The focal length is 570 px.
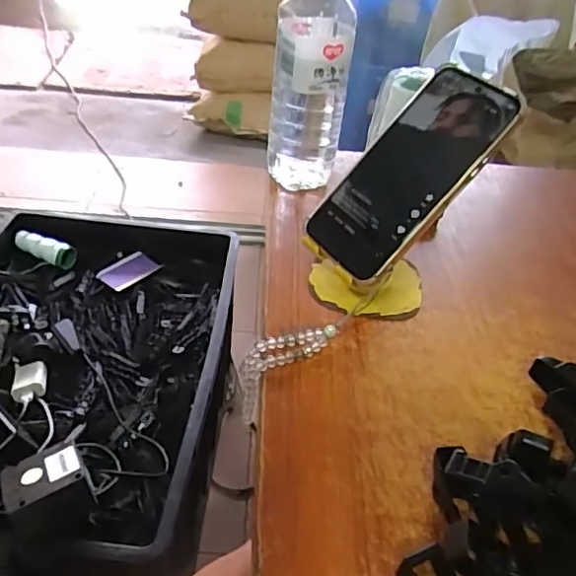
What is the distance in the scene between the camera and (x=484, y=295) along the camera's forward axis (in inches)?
18.84

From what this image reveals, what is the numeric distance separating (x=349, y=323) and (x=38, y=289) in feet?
2.273

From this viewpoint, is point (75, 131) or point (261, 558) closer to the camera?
point (261, 558)

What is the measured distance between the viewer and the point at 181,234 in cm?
102.9

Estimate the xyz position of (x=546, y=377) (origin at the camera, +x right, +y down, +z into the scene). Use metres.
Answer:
(0.176, 0.061, 0.389)

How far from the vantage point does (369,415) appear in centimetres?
36.6

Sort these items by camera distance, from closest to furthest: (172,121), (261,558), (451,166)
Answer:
(261,558), (451,166), (172,121)

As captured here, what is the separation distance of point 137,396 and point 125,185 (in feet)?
3.700

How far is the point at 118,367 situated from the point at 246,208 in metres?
0.982

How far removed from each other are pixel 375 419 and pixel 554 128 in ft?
2.240

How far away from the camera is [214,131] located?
205.8 cm

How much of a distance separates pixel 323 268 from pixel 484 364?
0.150m

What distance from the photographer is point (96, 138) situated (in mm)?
2017

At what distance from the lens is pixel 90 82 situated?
2411mm

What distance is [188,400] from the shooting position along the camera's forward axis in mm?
773

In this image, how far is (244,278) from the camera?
1.596 m

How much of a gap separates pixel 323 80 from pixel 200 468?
0.729 meters

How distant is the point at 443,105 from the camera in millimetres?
423

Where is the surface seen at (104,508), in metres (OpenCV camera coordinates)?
(-0.209, 0.250, 0.648)

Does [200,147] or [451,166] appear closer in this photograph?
[451,166]

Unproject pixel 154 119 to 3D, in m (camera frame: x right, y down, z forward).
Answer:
(-0.512, -0.645, 2.189)

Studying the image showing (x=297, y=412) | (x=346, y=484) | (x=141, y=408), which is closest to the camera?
(x=346, y=484)

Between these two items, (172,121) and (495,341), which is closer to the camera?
(495,341)
